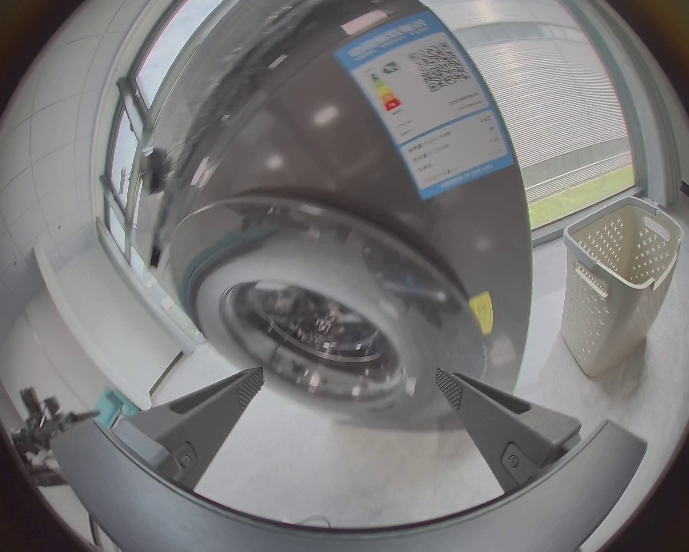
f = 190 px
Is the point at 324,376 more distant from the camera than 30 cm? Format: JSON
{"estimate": true}

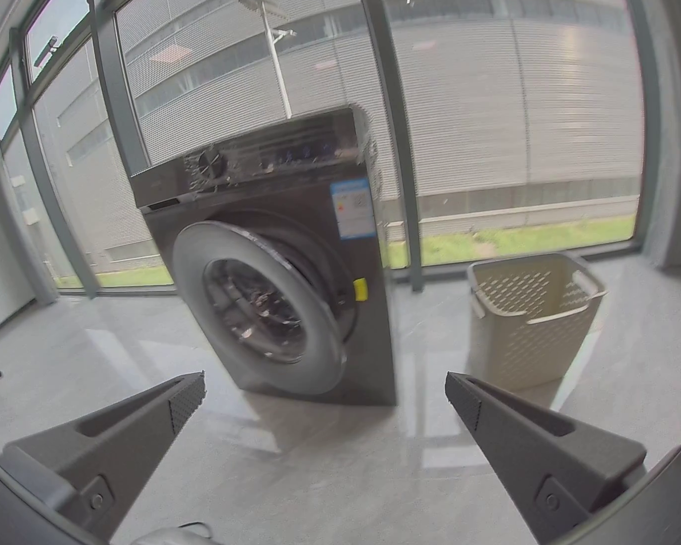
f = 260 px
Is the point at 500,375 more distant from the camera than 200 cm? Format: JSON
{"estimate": false}

